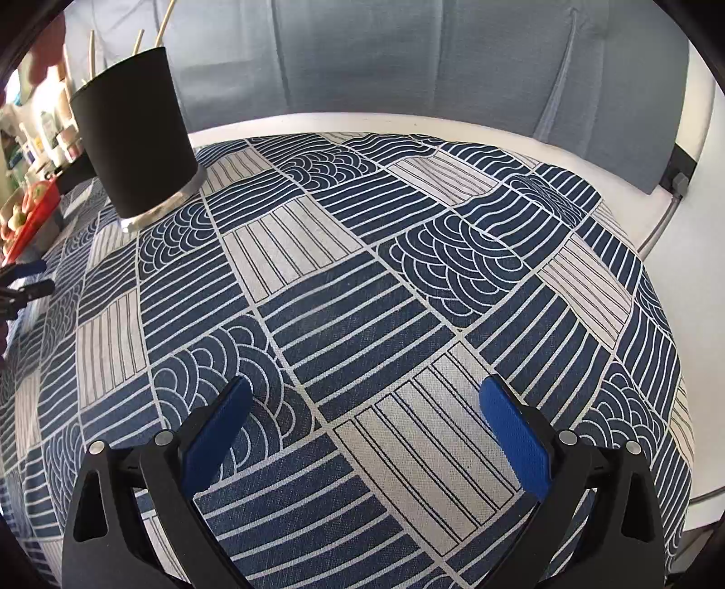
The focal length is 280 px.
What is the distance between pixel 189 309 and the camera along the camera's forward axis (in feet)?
0.463

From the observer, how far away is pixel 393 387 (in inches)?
4.53

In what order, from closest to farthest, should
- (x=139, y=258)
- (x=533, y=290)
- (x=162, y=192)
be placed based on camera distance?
(x=533, y=290) < (x=139, y=258) < (x=162, y=192)

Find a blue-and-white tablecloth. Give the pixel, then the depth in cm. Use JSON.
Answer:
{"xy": [362, 271], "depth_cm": 15.4}

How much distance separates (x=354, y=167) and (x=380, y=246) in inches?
4.16

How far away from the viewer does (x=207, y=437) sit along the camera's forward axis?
71mm

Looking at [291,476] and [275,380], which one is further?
[275,380]

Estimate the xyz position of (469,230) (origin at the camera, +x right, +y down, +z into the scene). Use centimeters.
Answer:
(7.2, -4.7, 17.4)

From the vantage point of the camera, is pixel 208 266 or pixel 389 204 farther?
pixel 389 204

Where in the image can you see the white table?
(680,295)

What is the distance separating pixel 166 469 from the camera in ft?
0.163

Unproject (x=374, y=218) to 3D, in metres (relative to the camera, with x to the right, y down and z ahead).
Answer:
(0.009, -0.056, 0.182)

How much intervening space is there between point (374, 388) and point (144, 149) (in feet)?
0.849

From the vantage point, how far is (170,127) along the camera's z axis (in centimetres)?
16.9

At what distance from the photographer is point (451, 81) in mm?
245

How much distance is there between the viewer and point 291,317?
13.7cm

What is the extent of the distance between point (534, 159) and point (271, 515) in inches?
14.89

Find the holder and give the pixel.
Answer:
(135,135)

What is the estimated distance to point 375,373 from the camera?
11.9 cm

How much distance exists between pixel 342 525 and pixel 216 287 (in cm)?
14.1
